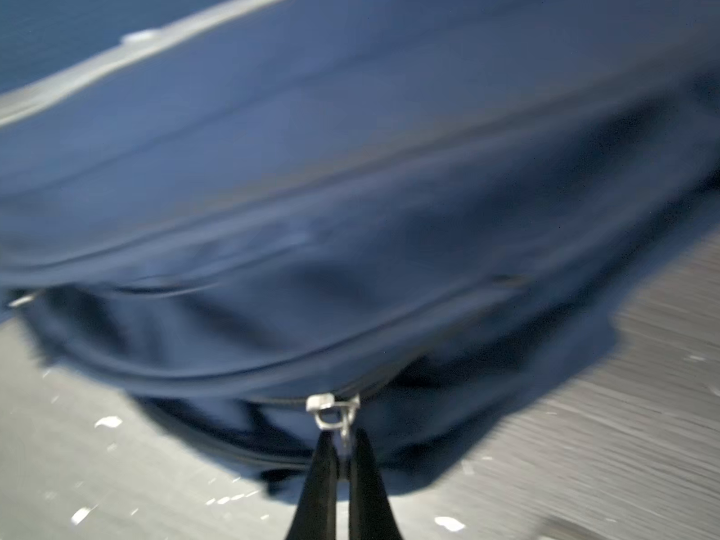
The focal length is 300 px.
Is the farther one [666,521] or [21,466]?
[21,466]

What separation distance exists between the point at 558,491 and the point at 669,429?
59 mm

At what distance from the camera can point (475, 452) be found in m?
0.16

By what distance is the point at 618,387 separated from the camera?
156mm

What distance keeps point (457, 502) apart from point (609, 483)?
7.4cm

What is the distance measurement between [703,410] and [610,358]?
0.04m

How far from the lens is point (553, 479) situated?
158 millimetres

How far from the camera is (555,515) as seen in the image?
0.517 ft

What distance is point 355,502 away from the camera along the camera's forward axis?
65mm

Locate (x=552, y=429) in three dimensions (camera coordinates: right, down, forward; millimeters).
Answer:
(98, 76, 158)

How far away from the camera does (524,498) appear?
0.16 meters

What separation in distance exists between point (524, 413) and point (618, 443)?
0.04 m

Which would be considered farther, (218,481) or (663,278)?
(218,481)

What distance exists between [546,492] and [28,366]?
324mm

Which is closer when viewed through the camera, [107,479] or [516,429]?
[516,429]

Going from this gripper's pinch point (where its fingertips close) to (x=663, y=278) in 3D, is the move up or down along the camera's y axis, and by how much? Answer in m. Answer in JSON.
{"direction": "up", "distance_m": 0.047}

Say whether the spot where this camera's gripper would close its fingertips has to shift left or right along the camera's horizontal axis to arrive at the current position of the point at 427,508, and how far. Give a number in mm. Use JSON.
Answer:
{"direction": "right", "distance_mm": 42}

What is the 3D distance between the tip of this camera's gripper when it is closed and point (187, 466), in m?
0.14

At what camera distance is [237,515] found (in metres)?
0.17

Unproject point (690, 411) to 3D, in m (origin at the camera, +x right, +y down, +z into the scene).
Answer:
(0.158, 0.063, 0.152)

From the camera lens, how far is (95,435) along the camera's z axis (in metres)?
0.19

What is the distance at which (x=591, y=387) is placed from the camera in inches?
6.17

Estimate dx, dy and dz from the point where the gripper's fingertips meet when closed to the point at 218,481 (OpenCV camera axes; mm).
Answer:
(-79, 68, 83)

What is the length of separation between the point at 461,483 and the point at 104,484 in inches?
8.66

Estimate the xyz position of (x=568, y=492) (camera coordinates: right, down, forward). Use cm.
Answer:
(10.5, 10.5, 15.7)
